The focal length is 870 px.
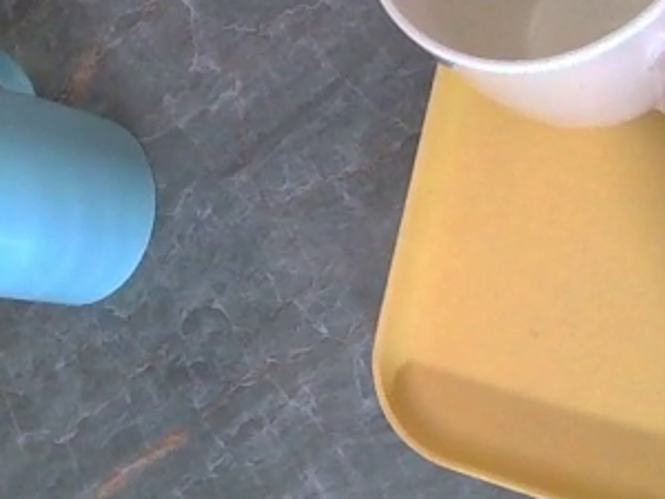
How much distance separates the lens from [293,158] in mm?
334

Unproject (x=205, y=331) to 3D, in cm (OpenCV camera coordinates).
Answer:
(-5.0, 3.3, 34.4)

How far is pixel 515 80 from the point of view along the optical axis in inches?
7.61

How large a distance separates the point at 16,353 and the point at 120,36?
0.15 m

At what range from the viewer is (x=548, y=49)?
0.922ft

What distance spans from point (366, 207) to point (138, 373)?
0.396ft

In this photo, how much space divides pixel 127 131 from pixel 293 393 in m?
0.14

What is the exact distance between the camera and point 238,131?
0.35m

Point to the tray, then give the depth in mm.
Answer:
[623,360], 266 mm

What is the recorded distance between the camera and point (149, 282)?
14.16 inches

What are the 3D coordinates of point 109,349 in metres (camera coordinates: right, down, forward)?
(-0.094, 0.042, 0.366)

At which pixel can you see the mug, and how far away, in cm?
(3,196), 30.6 cm

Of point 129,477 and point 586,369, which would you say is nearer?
point 586,369

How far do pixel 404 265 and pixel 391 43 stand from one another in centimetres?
8.5

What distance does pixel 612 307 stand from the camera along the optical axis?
26.9cm

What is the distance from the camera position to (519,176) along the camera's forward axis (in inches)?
11.34

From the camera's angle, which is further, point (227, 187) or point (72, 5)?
point (72, 5)

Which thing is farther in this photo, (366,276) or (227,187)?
(227,187)

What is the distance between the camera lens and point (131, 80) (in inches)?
14.82
